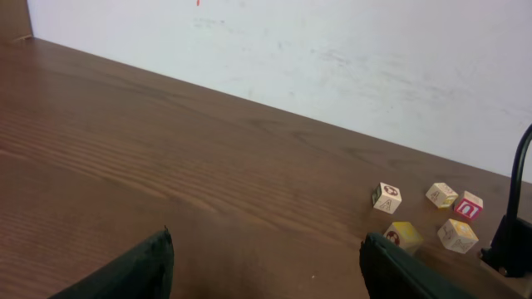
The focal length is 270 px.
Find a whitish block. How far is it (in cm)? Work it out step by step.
Position in the image: (457, 236)
Endpoints: (445, 247), (468, 225)
Size in pixels = sqrt((468 - 445)**2 + (247 - 225)**2) = 32 px
Physical size ~ 4.3 cm
Distance = focal length * physical size / size in pixels = 270 * 4.3 / 32 = 36.3 cm
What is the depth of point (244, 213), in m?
0.329
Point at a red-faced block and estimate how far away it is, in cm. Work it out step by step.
Position in the image: (468, 206)
Endpoints: (463, 216), (475, 195)
Size in pixels = sqrt((475 - 463)**2 + (216 - 195)**2) = 24 px
Physical size ~ 4.0 cm
Distance = focal length * physical size / size in pixels = 270 * 4.0 / 24 = 45.0 cm
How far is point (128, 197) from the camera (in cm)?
30.3
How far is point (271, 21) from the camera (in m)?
0.515
